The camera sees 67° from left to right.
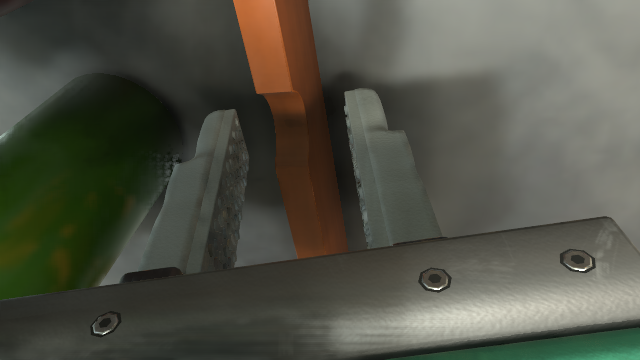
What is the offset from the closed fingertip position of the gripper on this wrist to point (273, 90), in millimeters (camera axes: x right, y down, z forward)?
(-6, -9, -13)

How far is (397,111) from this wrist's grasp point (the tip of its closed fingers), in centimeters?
5.0

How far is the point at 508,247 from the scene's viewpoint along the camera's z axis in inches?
2.96

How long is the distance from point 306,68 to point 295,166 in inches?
1.33

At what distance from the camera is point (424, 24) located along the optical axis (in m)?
0.171

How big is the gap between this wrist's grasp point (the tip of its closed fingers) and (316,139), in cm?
1.8

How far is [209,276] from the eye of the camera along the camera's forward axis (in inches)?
3.14

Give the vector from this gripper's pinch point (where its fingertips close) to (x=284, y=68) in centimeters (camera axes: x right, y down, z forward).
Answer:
(-0.2, -1.5, -1.8)

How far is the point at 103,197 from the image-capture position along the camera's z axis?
0.162 meters

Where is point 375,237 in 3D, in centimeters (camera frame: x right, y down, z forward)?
(1.1, 1.2, 10.0)

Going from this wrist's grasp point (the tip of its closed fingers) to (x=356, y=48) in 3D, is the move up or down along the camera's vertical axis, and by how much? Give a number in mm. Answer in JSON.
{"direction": "up", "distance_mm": 30}

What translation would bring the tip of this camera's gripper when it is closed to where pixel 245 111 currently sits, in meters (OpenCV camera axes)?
(-0.023, -0.010, 0.041)

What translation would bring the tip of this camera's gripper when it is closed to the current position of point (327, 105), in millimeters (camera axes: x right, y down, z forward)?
(11, -12, 33)

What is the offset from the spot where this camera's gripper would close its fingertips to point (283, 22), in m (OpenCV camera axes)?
(-0.002, -0.027, -0.022)

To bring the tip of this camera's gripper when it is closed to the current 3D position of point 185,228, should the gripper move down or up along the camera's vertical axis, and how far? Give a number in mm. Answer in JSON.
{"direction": "down", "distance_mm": 29}

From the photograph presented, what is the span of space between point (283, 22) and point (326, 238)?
8.7 centimetres

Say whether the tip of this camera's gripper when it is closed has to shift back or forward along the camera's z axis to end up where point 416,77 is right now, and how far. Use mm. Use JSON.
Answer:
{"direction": "forward", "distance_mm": 19}

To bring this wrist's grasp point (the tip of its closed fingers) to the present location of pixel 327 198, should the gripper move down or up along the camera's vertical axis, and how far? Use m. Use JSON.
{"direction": "down", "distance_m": 0.026}

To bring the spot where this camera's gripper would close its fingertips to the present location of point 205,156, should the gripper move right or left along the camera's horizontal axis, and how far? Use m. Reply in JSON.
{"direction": "left", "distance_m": 0.023}
